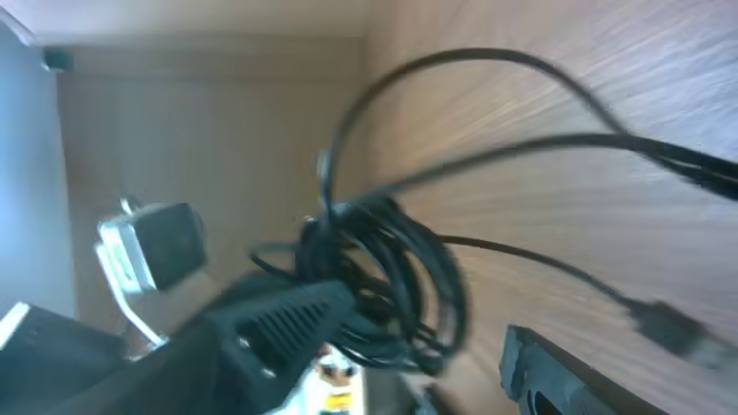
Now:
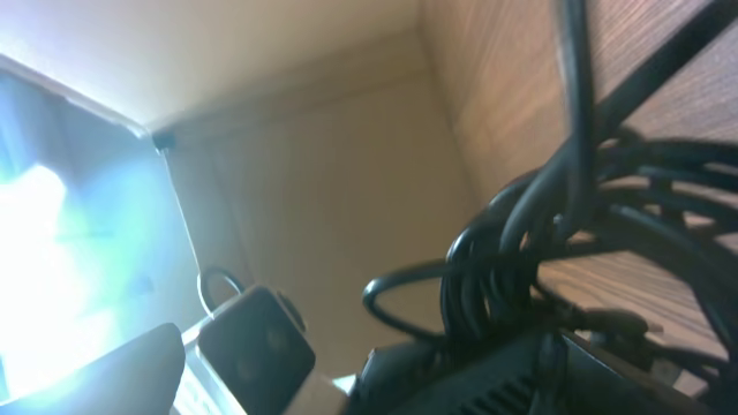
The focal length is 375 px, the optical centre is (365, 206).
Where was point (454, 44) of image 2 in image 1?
[387, 68]
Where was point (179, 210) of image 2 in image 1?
[56, 141]
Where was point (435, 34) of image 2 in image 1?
[373, 51]
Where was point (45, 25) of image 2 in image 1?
out of view
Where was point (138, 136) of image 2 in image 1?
[25, 42]
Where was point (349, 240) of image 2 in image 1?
[243, 219]
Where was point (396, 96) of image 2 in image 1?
[324, 95]
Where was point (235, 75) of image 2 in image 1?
[164, 20]
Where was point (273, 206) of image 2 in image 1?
[171, 166]
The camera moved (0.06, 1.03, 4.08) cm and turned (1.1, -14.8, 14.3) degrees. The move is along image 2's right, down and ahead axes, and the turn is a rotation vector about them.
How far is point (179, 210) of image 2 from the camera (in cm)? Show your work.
Same point in image 1: (56, 141)
Lens distortion: small
Without the rotation = (56, 141) rotated by (-1.1, 14.8, -14.3) degrees = (188, 213)
Disparity in x = 188 − 179 = 9 px, too small to triangulate
Depth by eye ≈ 99.3 cm
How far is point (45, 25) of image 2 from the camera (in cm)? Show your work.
Same point in image 1: out of view, so can't triangulate
Depth by eye ≈ 58.8 cm
